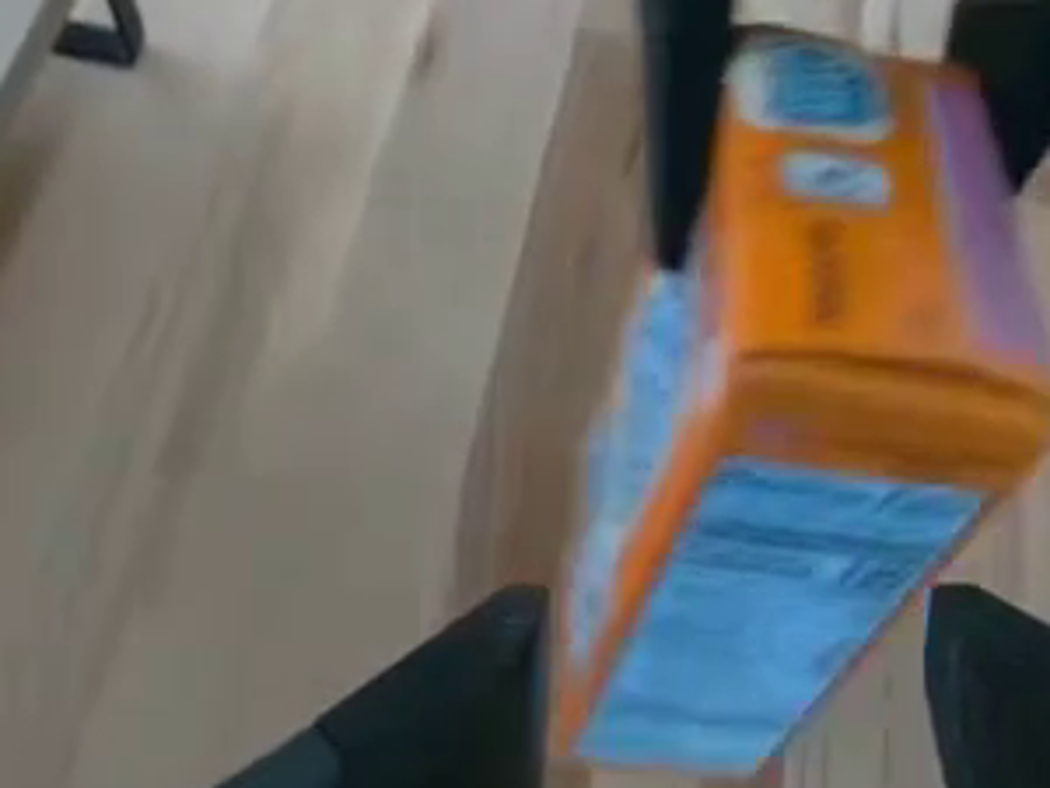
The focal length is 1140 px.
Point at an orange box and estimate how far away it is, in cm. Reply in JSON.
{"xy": [834, 411], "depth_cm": 13.6}
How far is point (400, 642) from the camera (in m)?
0.263
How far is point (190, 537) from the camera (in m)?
0.265
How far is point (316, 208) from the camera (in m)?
0.306
